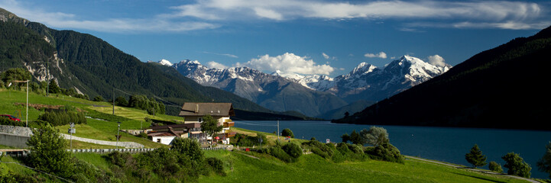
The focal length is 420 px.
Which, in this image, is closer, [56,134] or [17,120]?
[56,134]

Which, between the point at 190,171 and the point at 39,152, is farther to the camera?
the point at 190,171

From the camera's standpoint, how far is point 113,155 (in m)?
43.9

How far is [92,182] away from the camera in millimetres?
36000

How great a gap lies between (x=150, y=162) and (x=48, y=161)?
1247 cm

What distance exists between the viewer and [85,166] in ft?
123

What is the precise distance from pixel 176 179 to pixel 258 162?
23.0m

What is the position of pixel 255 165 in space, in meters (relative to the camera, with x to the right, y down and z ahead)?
(-3.14, 11.65, 67.00)

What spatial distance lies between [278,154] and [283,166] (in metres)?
7.77

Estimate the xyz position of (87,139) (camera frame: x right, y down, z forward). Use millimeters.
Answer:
(-25338, 6437, 57156)

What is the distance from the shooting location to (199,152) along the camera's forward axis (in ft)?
178

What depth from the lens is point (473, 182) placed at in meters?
74.3

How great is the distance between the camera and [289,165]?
73.9 metres

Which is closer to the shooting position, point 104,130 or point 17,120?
point 17,120

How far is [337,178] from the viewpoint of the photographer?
63406mm

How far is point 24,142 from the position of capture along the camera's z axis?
45.1m

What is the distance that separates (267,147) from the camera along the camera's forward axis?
79500 millimetres

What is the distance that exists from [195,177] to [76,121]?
32.7m

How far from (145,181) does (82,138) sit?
59.2 feet

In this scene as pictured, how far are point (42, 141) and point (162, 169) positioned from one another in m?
13.7

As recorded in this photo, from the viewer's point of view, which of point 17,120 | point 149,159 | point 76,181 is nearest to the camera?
point 76,181

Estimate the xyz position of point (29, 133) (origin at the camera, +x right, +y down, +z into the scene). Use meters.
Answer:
(-27.60, 4.67, 47.56)

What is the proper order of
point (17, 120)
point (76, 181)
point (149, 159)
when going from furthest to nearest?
point (17, 120) → point (149, 159) → point (76, 181)
